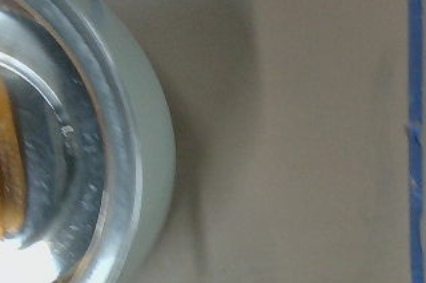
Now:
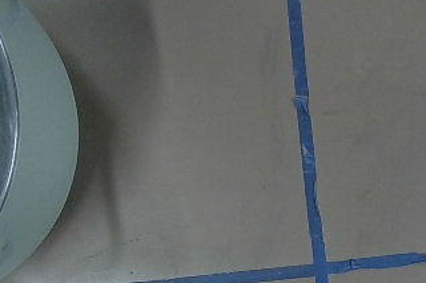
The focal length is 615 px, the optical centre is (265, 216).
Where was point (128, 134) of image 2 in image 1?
[220, 159]
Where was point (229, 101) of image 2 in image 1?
[334, 126]
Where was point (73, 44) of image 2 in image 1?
[162, 55]
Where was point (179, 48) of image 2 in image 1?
[281, 64]
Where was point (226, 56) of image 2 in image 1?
[334, 75]
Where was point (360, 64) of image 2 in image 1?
out of view
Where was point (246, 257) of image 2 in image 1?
out of view
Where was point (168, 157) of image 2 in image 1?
[263, 185]
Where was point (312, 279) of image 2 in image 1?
out of view
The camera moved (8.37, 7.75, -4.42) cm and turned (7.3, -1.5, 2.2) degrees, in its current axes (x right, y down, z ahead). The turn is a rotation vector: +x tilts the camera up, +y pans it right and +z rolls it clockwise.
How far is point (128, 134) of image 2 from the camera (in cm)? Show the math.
Match in image 1: (220, 159)
Lens distortion: small
Without the rotation = (220, 159) rotated by (-7.3, 1.5, -2.2) degrees = (236, 239)
Shift in x = 236 − 128 = 108 px
Pixels from centre = 236 − 265 = -29 px
Depth = (focal length × move right − pixels from centre × move ahead) ÷ shift = (615 × 8.37 − (-29) × (-4.42)) ÷ 108 = (5147.55 − 128.18) ÷ 108 = 5019.37 ÷ 108 = 46.5 cm
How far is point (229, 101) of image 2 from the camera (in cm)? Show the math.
Match in image 1: (334, 126)
Lens distortion: small
Without the rotation = (334, 126) rotated by (-7.3, 1.5, -2.2) degrees = (348, 202)
Shift in x = 348 − 229 = 119 px
Pixels from centre = 348 − 265 = 83 px
Depth = (focal length × move right − pixels from centre × move ahead) ÷ shift = (615 × 8.37 − 83 × (-4.42)) ÷ 119 = (5147.55 − (-366.86)) ÷ 119 = 5514.41 ÷ 119 = 46.3 cm
